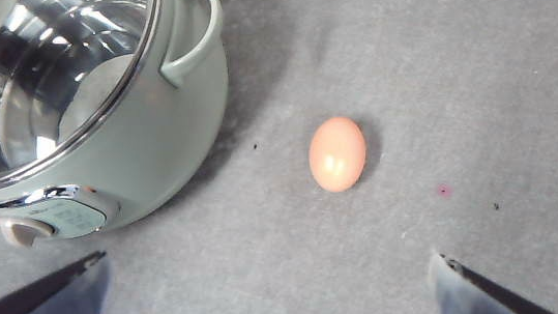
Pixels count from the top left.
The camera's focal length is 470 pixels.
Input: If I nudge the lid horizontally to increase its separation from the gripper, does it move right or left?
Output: left
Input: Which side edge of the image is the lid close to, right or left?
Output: left
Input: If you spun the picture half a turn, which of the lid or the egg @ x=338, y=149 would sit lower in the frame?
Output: the lid
